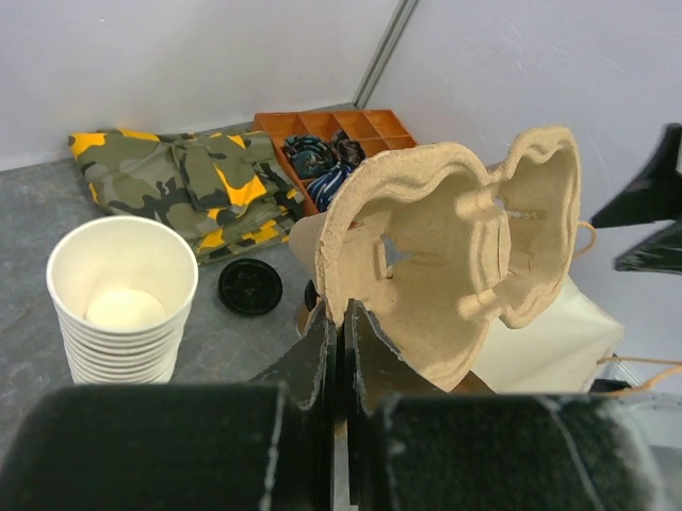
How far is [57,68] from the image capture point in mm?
524

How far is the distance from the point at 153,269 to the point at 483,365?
28.9 centimetres

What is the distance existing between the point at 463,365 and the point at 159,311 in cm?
27.6

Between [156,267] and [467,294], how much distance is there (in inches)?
9.86

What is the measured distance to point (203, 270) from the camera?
1.945 feet

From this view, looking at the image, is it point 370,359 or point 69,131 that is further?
point 69,131

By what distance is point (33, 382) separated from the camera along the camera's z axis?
439 millimetres

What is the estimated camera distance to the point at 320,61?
0.839 meters

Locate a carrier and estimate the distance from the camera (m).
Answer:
(448, 256), 0.187 m

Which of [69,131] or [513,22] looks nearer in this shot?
[69,131]

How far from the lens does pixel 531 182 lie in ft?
0.800

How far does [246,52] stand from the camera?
0.702 metres

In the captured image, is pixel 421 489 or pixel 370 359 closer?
pixel 421 489

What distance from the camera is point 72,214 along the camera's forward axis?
564 mm

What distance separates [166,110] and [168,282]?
18.27 inches

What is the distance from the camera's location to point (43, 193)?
0.565m

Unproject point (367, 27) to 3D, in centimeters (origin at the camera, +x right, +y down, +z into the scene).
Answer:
(4.1, -47.1, 84.8)

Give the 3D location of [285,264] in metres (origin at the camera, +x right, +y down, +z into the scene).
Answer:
(-0.098, 0.012, 0.657)
